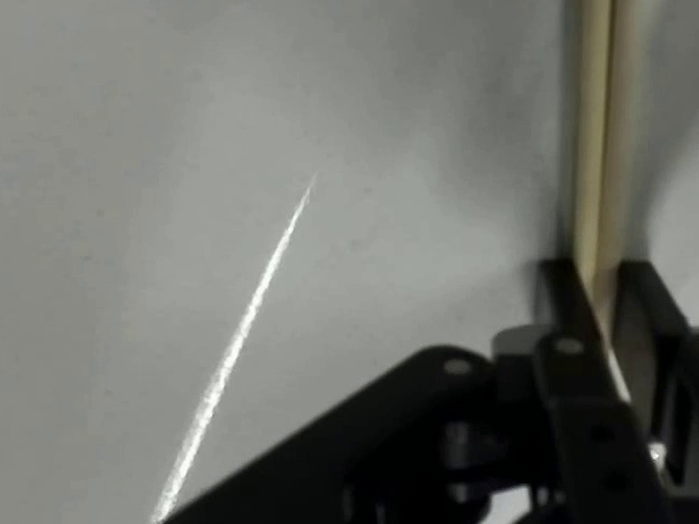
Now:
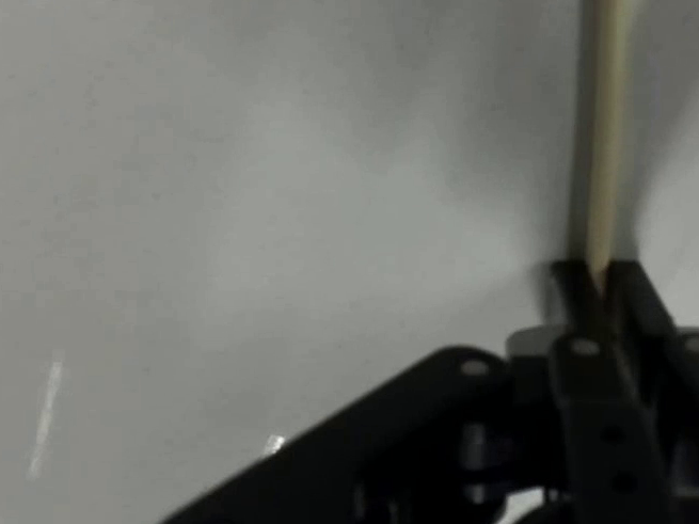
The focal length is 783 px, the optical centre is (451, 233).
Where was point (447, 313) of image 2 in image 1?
[202, 225]
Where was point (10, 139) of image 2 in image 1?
out of view
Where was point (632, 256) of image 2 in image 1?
moved
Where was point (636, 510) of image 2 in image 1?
on the gripper
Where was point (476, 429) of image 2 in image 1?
on the gripper
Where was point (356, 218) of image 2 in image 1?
[98, 114]
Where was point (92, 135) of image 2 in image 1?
out of view
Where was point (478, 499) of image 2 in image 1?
on the gripper
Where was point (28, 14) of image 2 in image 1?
out of view
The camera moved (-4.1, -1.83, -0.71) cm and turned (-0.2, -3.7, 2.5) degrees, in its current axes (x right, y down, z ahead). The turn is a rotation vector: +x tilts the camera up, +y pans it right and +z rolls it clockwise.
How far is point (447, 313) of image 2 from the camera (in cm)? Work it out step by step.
In image 1: (202, 225)
Lens distortion: small
Without the rotation = (202, 225) rotated by (0.2, 3.7, -2.5) degrees = (256, 232)
Disparity in x = 256 − 447 = -191 px
Pixels from centre = 256 − 451 = -195 px
Depth = (focal length × move right − pixels from centre × move ahead) ÷ disparity = (783 × (-4.1) − (-195) × (-0.71)) ÷ (-191) = (-3210.3 − 138.45) ÷ (-191) = -3348.75 ÷ (-191) = 17.5 cm
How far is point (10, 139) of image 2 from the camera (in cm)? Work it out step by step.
In image 1: out of view, so can't triangulate
Depth by eye ≈ 16.4 cm
